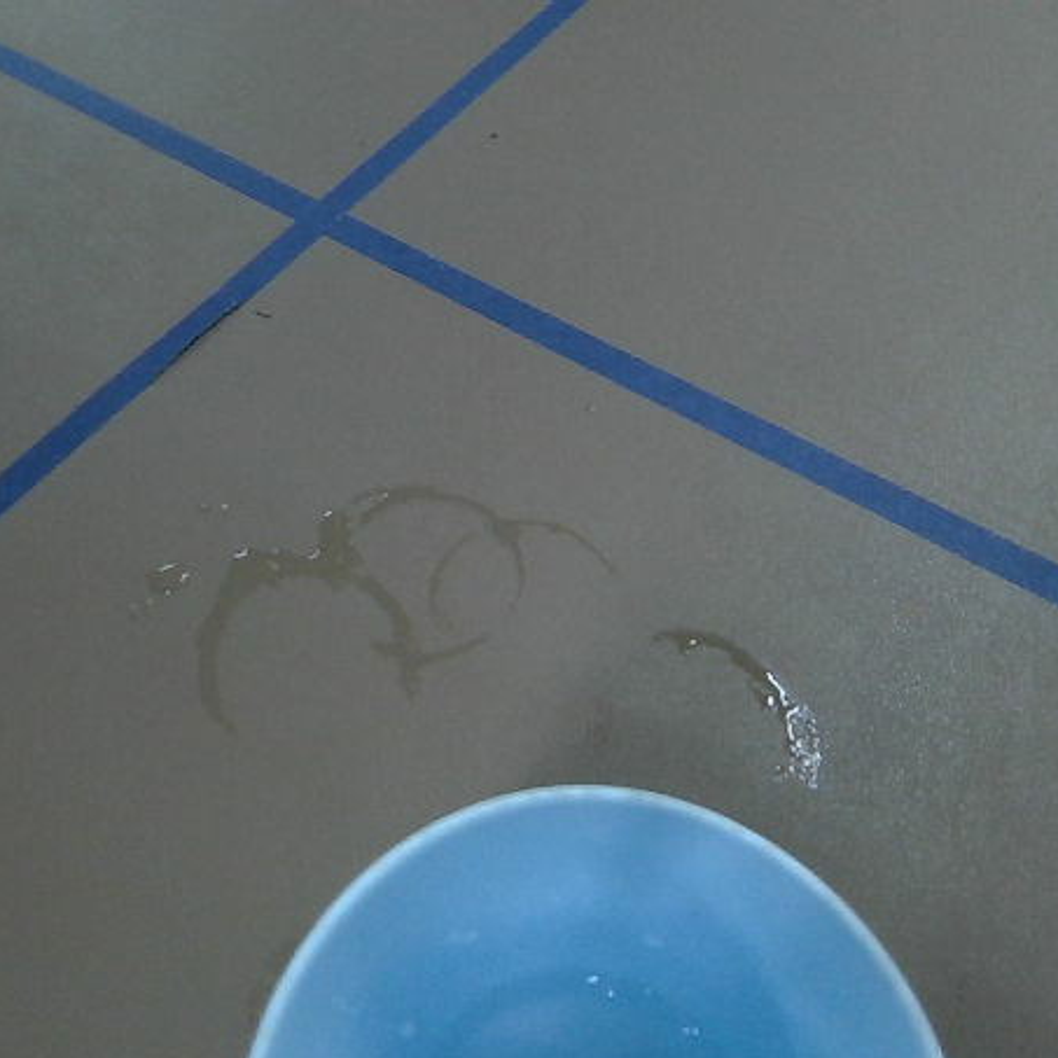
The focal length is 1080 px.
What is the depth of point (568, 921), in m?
0.168
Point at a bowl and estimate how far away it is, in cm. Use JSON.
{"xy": [566, 951], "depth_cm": 17.7}
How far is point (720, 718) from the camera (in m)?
0.227
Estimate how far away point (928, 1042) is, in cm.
11.8
